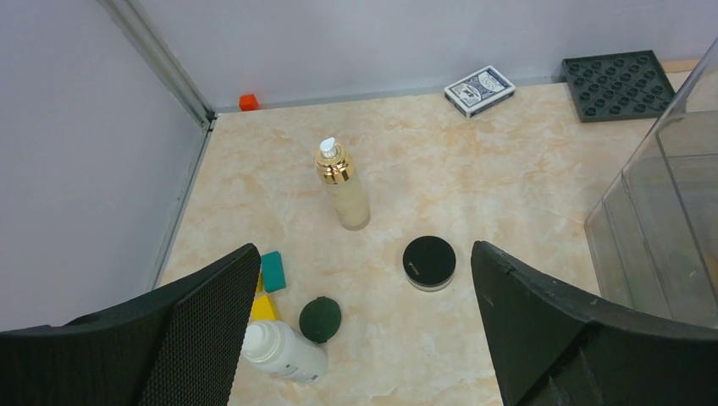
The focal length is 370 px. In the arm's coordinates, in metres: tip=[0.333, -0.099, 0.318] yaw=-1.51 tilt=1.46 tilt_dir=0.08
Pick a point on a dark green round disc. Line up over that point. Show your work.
Dark green round disc: pixel (320, 317)
Where the gripper would land: (407, 373)
Gap right in the image ≈ -0.098 m
Gap up in the image ≈ 0.062 m
Image right, in the arm's axes = (cos(yaw), sin(yaw)) = (cos(-1.51), sin(-1.51)) = (0.061, -0.998)
Image up, in the arm's axes = (-sin(yaw), cos(yaw)) = (0.998, 0.061)
Move = gap right * image right + gap up * image up = -0.098 * (0.061, -0.998) + 0.062 * (0.998, 0.061) = (0.056, 0.102) m
Goal = tip + move = (0.333, -0.099) + (0.056, 0.102) = (0.389, 0.003) m
Length of the move = sqrt(0.056^2 + 0.102^2) = 0.116 m
Lined up to begin with (within 0.02 m)? 0.116 >= 0.02, so no
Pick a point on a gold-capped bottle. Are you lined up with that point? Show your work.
Gold-capped bottle: pixel (335, 165)
Where the gripper would land: (407, 373)
Gap right in the image ≈ -0.056 m
Gap up in the image ≈ 0.182 m
Image right, in the arm's axes = (cos(yaw), sin(yaw)) = (cos(-1.51), sin(-1.51)) = (0.061, -0.998)
Image up, in the arm's axes = (-sin(yaw), cos(yaw)) = (0.998, 0.061)
Move = gap right * image right + gap up * image up = -0.056 * (0.061, -0.998) + 0.182 * (0.998, 0.061) = (0.178, 0.067) m
Goal = tip + move = (0.333, -0.099) + (0.178, 0.067) = (0.511, -0.032) m
Length of the move = sqrt(0.178^2 + 0.067^2) = 0.190 m
Lined up (within 0.02 m)? 0.190 >= 0.02, so no
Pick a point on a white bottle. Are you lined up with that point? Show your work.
White bottle: pixel (278, 350)
Where the gripper would land: (407, 373)
Gap right in the image ≈ -0.096 m
Gap up in the image ≈ -0.002 m
Image right, in the arm's axes = (cos(yaw), sin(yaw)) = (cos(-1.51), sin(-1.51)) = (0.061, -0.998)
Image up, in the arm's axes = (-sin(yaw), cos(yaw)) = (0.998, 0.061)
Move = gap right * image right + gap up * image up = -0.096 * (0.061, -0.998) + (-0.002) * (0.998, 0.061) = (-0.008, 0.096) m
Goal = tip + move = (0.333, -0.099) + (-0.008, 0.096) = (0.325, -0.003) m
Length of the move = sqrt((-0.008)^2 + 0.096^2) = 0.096 m
Lined up (within 0.02 m)? 0.096 >= 0.02, so no
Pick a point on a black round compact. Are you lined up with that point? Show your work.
Black round compact: pixel (429, 257)
Where the gripper would land: (407, 373)
Gap right in the image ≈ 0.035 m
Gap up in the image ≈ 0.120 m
Image right, in the arm's axes = (cos(yaw), sin(yaw)) = (cos(-1.51), sin(-1.51)) = (0.061, -0.998)
Image up, in the arm's axes = (-sin(yaw), cos(yaw)) = (0.998, 0.061)
Move = gap right * image right + gap up * image up = 0.035 * (0.061, -0.998) + 0.120 * (0.998, 0.061) = (0.122, -0.028) m
Goal = tip + move = (0.333, -0.099) + (0.122, -0.028) = (0.455, -0.127) m
Length of the move = sqrt(0.122^2 + (-0.028)^2) = 0.125 m
Lined up (within 0.02 m)? 0.125 >= 0.02, so no
